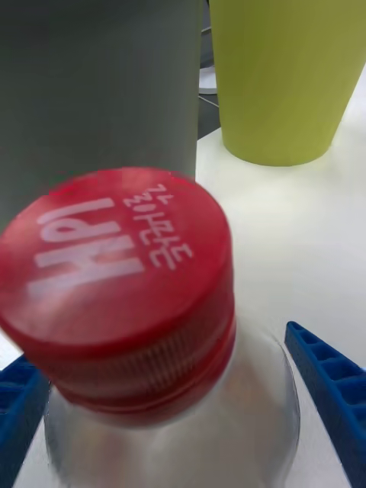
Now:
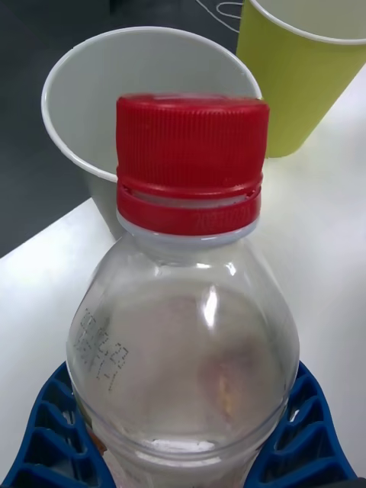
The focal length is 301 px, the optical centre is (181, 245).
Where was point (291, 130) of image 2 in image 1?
[307, 111]
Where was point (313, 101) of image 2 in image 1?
[328, 50]
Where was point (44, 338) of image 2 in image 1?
out of view
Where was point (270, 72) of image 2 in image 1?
[252, 16]
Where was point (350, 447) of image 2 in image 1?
out of view
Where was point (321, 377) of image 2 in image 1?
out of view
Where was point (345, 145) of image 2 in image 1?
out of view
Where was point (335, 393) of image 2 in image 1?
out of view
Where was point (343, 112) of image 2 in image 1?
out of view
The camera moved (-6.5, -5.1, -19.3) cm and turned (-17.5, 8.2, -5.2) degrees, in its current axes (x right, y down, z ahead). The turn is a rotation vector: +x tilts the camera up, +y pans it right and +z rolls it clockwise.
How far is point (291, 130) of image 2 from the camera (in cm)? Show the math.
Match in image 1: (307, 111)
Lens distortion: small
Without the rotation = (307, 111) rotated by (17.5, -8.2, 5.2) degrees = (296, 5)
Disparity in y = 5 - 130 = -125 px
Pixels from centre = 5 - 245 = -240 px
Depth = (focal length * move down - pixels from centre * move ahead) / disparity = (301 * (-5.1) - (-240) * (-19.3)) / (-125) = (-1535.1 - 4632) / (-125) = -6167.1 / (-125) = 49.3 cm
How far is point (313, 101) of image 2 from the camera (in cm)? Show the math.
Match in image 1: (328, 50)
Lens distortion: small
Without the rotation = (328, 50) rotated by (17.5, -8.2, 5.2) degrees = (336, -77)
Disparity in y = -77 - 101 = -178 px
Pixels from centre = -77 - 245 = -322 px
Depth = (focal length * move down - pixels from centre * move ahead) / disparity = (301 * (-5.1) - (-322) * (-19.3)) / (-178) = (-1535.1 - 6214.6) / (-178) = -7749.7 / (-178) = 43.5 cm
